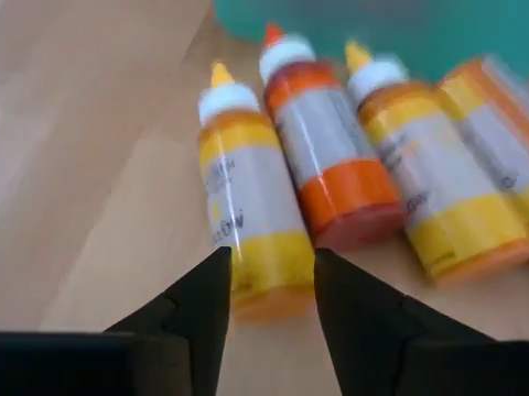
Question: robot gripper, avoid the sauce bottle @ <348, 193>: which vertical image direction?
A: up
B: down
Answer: B

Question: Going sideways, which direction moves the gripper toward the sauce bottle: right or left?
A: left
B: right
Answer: B

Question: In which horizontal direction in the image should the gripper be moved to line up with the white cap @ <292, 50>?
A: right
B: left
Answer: A

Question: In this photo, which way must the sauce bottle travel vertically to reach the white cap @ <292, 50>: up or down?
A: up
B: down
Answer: A

